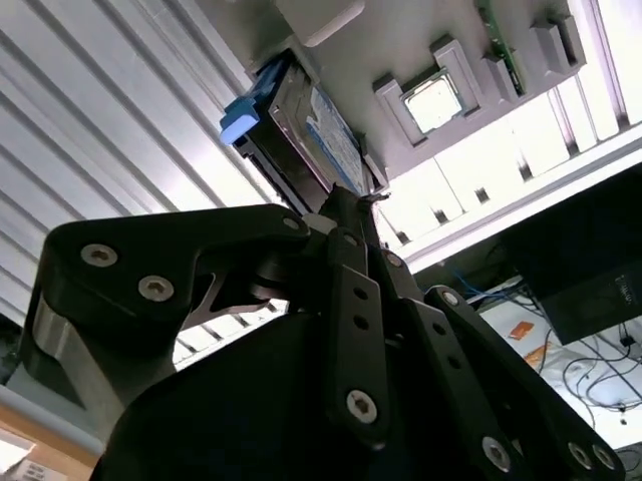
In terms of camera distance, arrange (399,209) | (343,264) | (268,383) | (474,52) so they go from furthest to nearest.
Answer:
(399,209) > (474,52) > (343,264) > (268,383)

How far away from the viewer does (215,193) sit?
0.354 m

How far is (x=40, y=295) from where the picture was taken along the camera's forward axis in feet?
0.250

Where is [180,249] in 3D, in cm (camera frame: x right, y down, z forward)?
(-3.0, 0.2, 8.5)

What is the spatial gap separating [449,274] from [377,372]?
1442 mm

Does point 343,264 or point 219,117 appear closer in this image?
point 343,264

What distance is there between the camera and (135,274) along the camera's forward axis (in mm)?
74

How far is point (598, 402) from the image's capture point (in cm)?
157.5

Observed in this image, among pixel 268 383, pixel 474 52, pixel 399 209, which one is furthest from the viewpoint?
pixel 399 209

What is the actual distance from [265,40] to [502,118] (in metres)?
0.191

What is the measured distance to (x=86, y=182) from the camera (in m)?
0.348

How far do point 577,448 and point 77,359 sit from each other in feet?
0.325

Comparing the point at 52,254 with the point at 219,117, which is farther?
the point at 219,117

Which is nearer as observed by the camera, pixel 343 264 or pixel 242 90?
pixel 343 264

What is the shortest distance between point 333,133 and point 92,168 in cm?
22.8

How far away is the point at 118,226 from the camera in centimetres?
8.2

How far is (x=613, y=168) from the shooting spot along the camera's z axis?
33.3 centimetres

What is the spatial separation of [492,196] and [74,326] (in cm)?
34.7

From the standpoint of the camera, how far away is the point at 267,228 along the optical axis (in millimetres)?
105

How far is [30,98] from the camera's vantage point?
309mm

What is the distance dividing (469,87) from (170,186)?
0.258 meters

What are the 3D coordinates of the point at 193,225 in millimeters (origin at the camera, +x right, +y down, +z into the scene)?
(-30, -3, 93)

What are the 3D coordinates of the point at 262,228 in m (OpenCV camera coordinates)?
(-0.015, -0.002, 0.104)
